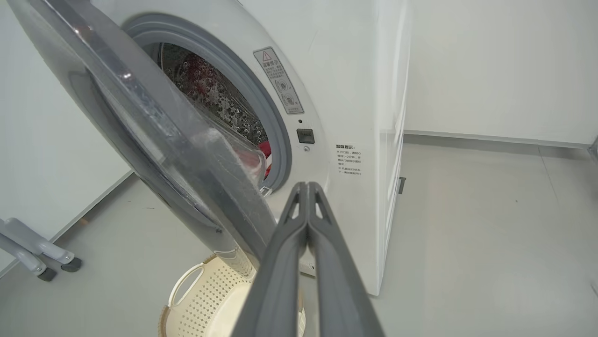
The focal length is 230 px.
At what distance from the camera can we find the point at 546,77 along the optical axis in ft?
1.675

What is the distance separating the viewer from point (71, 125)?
0.832 m

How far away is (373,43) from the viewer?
154 mm

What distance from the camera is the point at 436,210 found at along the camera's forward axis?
0.685 meters

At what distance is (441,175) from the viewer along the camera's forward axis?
0.785 m

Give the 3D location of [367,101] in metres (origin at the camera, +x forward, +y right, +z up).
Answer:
(0.183, 0.055, 0.052)

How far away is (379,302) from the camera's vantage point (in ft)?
1.709

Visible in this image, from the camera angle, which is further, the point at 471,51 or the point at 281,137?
the point at 471,51

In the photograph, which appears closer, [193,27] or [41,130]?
[193,27]

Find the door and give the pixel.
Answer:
[154, 140]

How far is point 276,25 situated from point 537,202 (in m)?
0.903

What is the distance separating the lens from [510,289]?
50.5cm

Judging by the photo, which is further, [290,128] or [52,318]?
[52,318]

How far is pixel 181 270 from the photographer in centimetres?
63.7

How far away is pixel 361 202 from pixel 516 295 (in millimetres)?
537

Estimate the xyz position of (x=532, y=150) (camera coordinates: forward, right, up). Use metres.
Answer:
(0.633, 0.668, 0.049)

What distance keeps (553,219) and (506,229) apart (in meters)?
0.147

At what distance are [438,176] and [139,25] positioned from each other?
867 mm
